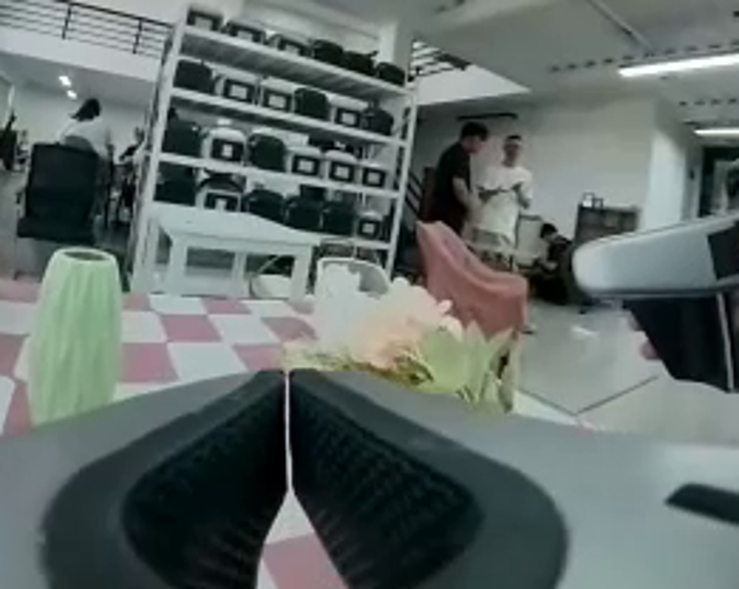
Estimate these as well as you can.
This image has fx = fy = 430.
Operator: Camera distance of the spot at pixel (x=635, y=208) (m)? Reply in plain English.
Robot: The range from the camera to the spot at pixel (x=635, y=208) is 4.87 m.
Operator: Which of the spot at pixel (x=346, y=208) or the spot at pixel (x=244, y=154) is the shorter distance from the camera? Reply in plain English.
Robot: Comparing the spot at pixel (x=346, y=208) and the spot at pixel (x=244, y=154), the smaller distance from the camera belongs to the spot at pixel (x=244, y=154).
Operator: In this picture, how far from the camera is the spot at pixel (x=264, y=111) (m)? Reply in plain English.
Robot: The spot at pixel (x=264, y=111) sits 2.63 m from the camera.
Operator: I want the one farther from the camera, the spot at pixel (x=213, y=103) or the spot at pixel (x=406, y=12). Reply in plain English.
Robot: Ranking the spot at pixel (x=213, y=103) and the spot at pixel (x=406, y=12) by depth, the farther comes out as the spot at pixel (x=406, y=12).
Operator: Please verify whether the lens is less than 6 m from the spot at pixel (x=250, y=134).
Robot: yes
